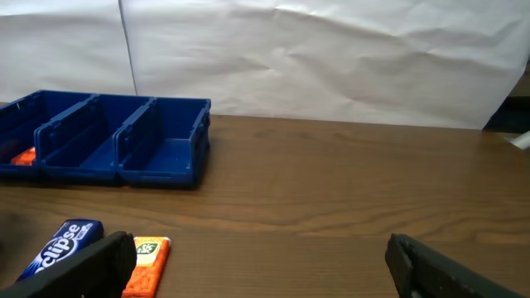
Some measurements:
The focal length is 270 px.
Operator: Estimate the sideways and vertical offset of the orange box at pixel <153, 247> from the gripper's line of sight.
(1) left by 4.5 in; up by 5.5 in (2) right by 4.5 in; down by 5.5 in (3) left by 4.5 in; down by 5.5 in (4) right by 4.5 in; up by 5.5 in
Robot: (3) left by 4.5 in; down by 5.5 in
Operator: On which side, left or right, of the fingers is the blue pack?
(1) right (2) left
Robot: (2) left
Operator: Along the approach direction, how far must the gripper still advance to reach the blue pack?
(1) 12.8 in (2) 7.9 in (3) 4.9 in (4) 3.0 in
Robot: (3) 4.9 in
